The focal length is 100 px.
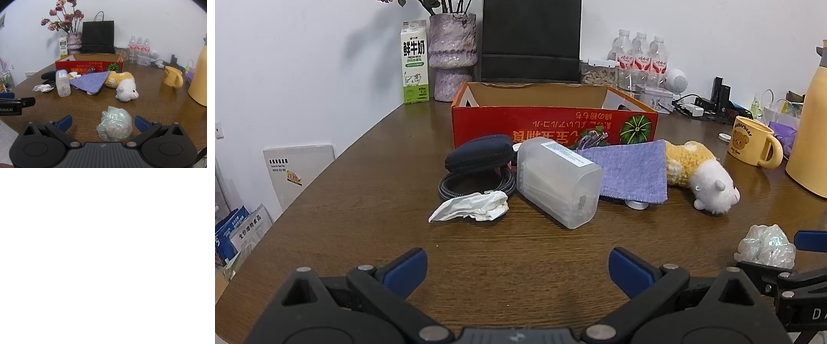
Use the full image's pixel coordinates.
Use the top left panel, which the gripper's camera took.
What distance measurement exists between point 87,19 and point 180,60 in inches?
37.98

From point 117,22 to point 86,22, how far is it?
25.9 centimetres

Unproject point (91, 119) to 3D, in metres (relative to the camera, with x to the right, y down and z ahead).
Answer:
(-0.029, 0.060, 0.216)

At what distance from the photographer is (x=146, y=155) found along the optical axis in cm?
4.2

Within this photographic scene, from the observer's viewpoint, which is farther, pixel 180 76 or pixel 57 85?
pixel 180 76

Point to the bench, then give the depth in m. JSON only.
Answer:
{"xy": [155, 103], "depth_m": 0.270}

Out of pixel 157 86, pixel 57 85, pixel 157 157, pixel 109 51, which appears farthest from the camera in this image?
pixel 109 51

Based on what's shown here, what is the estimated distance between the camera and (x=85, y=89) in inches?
12.00

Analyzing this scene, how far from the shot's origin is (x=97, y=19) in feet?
2.134

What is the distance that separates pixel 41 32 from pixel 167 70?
1205mm

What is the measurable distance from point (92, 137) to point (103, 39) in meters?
0.685

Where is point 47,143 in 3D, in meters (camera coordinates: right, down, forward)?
(-0.038, 0.033, 0.050)

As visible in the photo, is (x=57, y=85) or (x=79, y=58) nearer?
(x=57, y=85)

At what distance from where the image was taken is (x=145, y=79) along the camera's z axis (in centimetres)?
43.0

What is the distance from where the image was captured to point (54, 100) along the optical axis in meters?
0.270

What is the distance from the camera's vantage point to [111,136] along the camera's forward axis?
5.88 inches

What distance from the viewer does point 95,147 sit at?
52 millimetres

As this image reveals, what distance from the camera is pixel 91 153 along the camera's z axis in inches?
1.86
